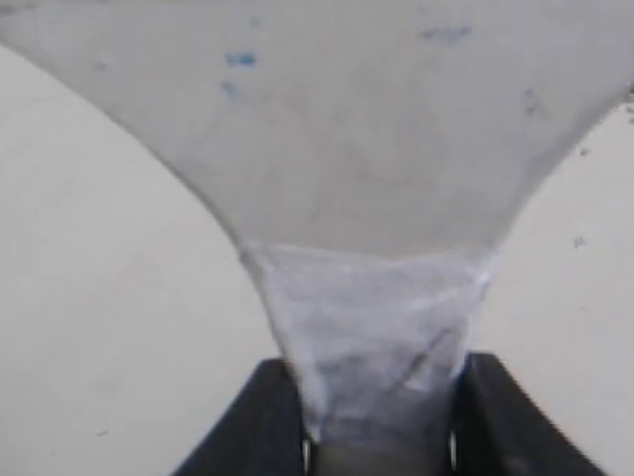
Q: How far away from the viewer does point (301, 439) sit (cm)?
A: 10.9 centimetres
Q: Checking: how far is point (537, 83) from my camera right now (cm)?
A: 9.2 centimetres
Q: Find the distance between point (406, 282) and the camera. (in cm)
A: 10.3 centimetres
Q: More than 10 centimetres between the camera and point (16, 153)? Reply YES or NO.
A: YES
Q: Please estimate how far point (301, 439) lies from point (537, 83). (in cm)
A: 5.6 centimetres
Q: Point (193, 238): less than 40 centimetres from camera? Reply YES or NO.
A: YES
